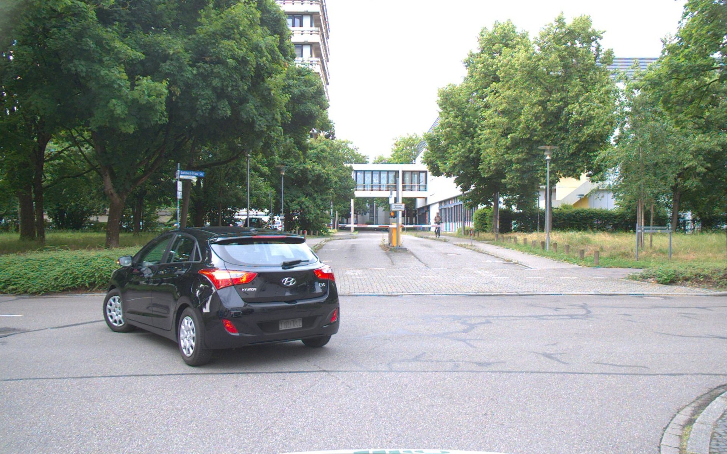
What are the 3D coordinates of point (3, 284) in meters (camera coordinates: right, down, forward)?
(-8.27, 1.32, 13.80)

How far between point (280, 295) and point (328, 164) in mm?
48842

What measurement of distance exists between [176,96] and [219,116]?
1490 mm

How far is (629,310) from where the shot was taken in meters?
11.2

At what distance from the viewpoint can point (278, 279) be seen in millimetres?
6360

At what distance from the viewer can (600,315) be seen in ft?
34.7

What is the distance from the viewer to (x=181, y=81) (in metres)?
18.6

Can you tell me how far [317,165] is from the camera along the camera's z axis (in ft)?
162

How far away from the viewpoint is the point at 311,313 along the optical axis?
659 cm

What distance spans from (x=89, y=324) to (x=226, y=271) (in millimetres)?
4635

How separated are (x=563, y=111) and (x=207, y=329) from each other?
2966 cm

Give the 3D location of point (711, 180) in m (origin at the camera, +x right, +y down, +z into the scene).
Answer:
(18.56, -2.23, 33.15)

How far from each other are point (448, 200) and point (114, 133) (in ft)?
188

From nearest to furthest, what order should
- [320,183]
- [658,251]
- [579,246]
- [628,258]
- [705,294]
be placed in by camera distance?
[705,294]
[628,258]
[658,251]
[579,246]
[320,183]

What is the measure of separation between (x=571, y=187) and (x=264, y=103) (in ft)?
125

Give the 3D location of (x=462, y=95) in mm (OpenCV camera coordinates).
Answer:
(6233, -8182, 41062)

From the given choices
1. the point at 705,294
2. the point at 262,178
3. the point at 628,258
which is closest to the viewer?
the point at 705,294

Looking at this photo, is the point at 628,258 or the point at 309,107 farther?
the point at 309,107

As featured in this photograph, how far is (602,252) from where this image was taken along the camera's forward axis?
23.0m

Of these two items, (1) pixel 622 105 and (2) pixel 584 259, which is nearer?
(2) pixel 584 259

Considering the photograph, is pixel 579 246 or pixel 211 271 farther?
pixel 579 246

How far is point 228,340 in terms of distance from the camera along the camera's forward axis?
239 inches

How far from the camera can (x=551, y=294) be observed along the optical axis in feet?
45.9
